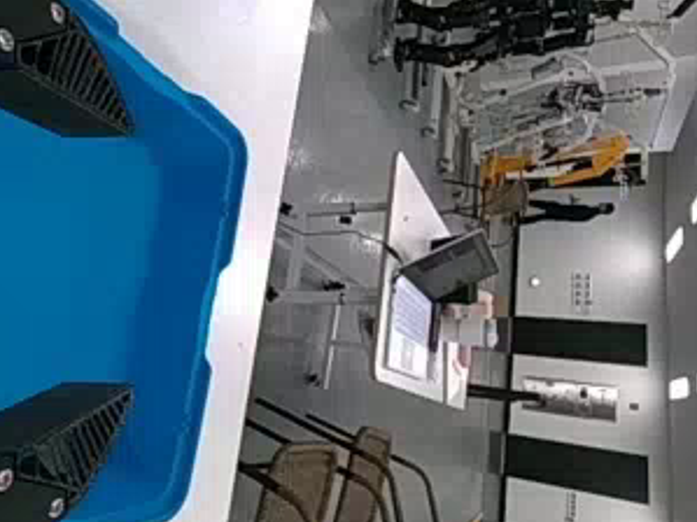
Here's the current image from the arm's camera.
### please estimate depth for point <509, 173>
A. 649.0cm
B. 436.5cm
A. 649.0cm

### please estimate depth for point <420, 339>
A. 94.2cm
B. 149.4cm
B. 149.4cm

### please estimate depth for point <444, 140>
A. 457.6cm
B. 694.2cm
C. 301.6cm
A. 457.6cm

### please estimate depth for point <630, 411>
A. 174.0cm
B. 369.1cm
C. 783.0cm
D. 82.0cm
C. 783.0cm

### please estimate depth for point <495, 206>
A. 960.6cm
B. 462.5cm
B. 462.5cm

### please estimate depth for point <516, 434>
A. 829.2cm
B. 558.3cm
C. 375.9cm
A. 829.2cm

